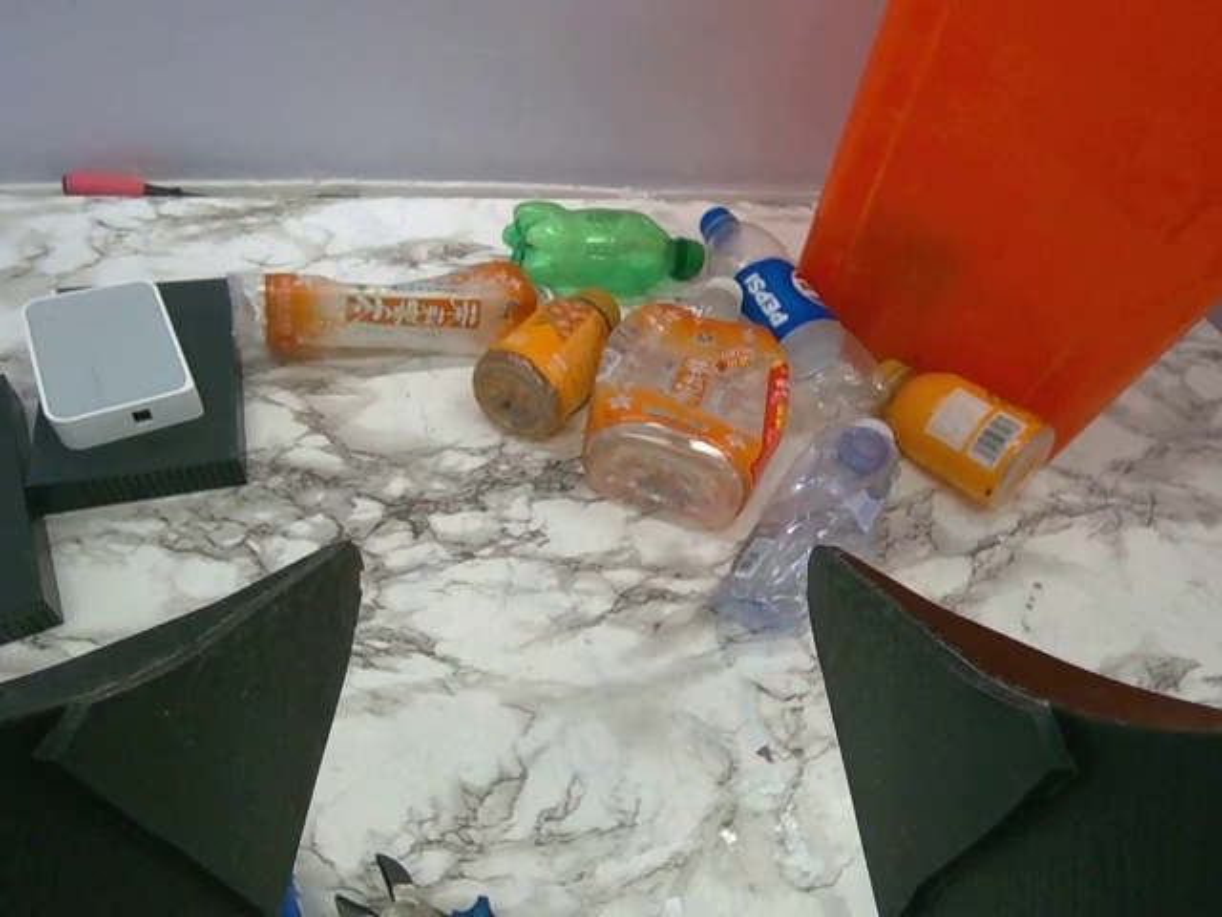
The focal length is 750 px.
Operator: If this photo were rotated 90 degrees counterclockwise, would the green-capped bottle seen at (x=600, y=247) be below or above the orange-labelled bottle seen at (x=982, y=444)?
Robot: Below
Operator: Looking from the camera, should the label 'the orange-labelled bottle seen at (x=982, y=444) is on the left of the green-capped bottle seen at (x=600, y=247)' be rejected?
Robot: Yes
